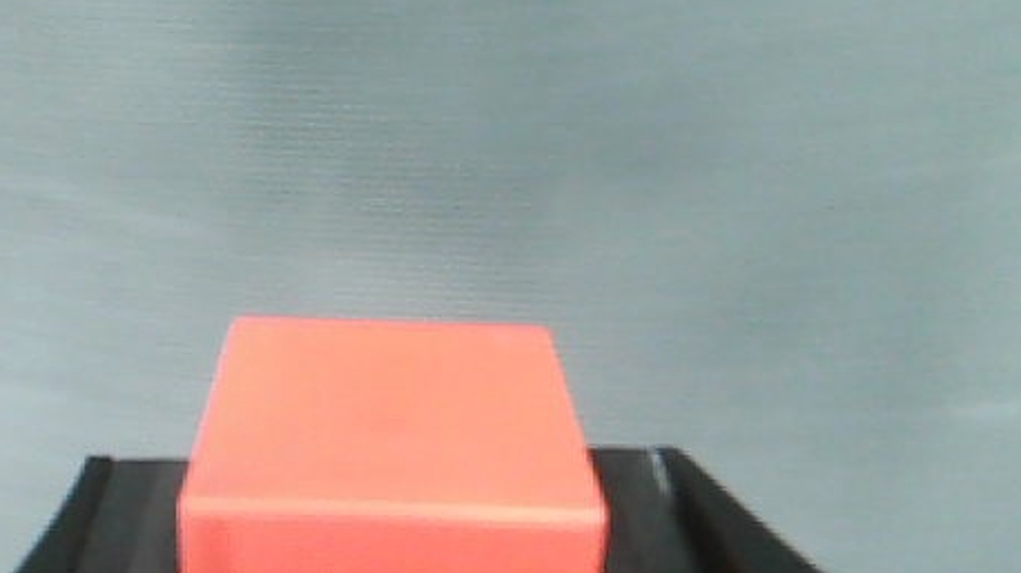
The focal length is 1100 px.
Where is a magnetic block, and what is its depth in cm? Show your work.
Pixel: (393, 511)
Edge pixels: (181, 559), (600, 559)
Span in pixels = 600 − 181 = 419 px
Physical span ≈ 3.4 cm
Depth = focal length × physical span ÷ span in pixels = 1100 × 3.4 ÷ 419 = 8.9 cm
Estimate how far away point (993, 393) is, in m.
0.189
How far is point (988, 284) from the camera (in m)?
0.187
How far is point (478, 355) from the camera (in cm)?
11.4
